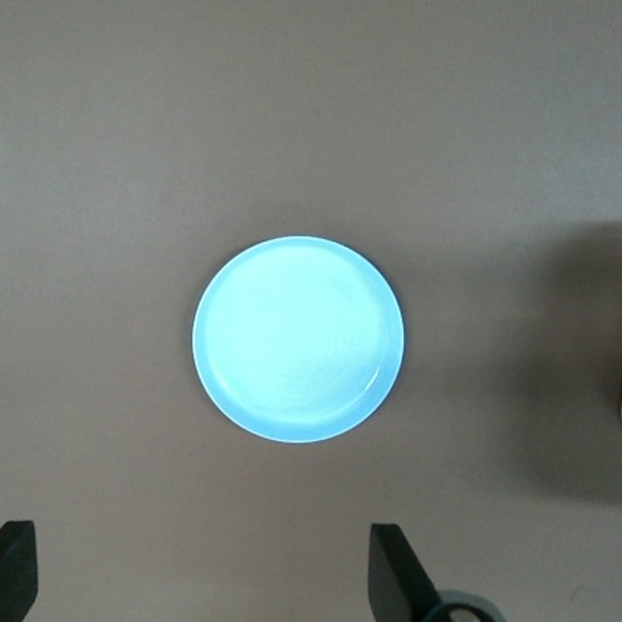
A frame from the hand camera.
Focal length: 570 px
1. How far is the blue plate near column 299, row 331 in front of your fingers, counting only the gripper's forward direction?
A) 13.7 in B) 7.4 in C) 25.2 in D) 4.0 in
A
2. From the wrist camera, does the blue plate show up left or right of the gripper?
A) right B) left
A
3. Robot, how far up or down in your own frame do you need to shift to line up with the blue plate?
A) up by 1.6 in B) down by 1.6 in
A
